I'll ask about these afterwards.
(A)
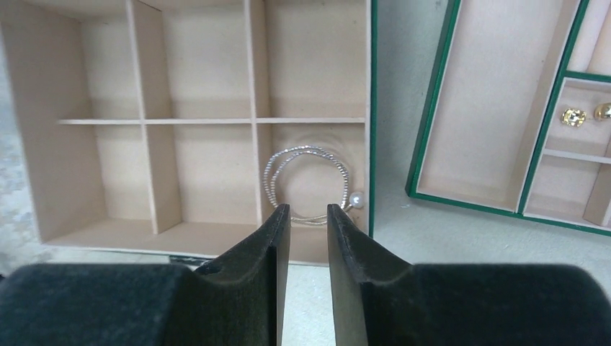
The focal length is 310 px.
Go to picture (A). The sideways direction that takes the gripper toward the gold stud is right.
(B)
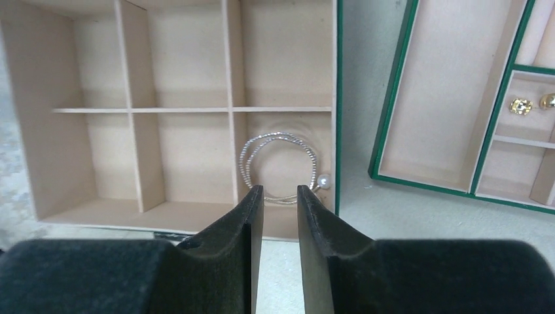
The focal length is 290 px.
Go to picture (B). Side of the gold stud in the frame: right.
